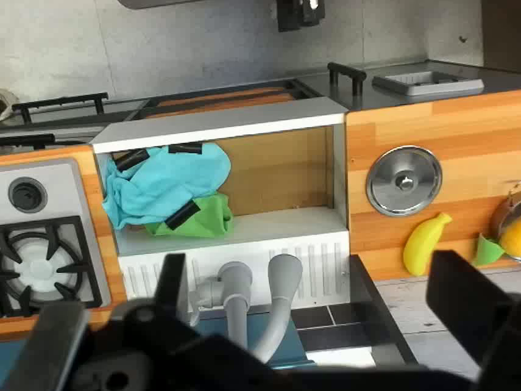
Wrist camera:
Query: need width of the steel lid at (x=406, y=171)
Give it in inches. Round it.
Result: 4 inches or so.
